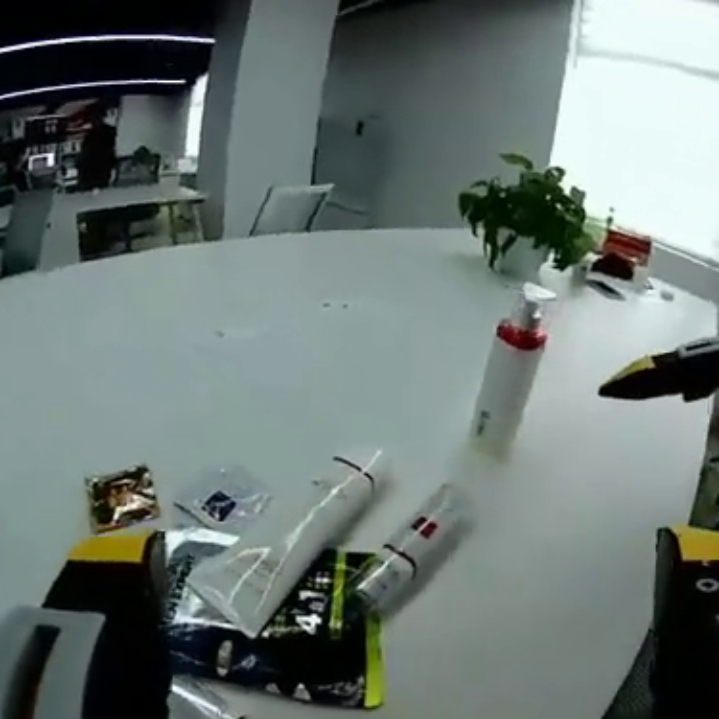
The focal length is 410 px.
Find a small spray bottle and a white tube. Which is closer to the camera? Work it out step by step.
Small spray bottle: at (520, 342), depth ~ 34.5 cm
White tube: at (252, 578), depth ~ 21.8 cm
Depths: 21.8 < 34.5
Closer to the camera: white tube
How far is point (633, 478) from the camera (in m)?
0.383
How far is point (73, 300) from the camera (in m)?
0.559
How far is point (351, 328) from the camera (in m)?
0.619
